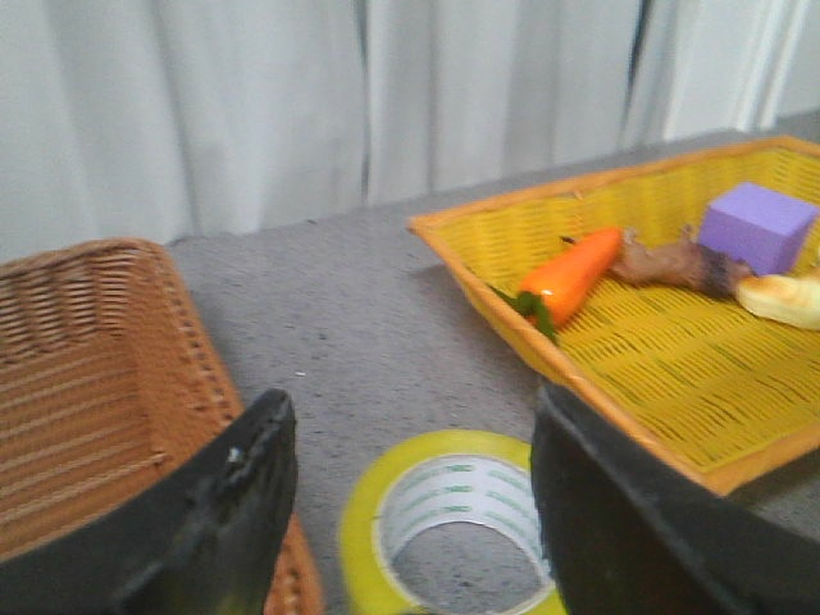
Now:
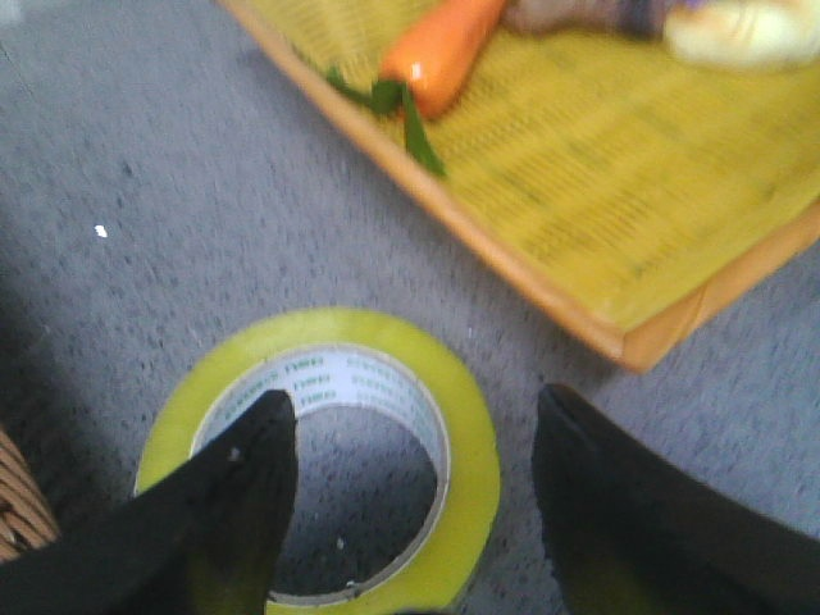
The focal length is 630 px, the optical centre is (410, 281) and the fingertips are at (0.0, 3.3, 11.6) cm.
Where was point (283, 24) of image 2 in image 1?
[455, 252]
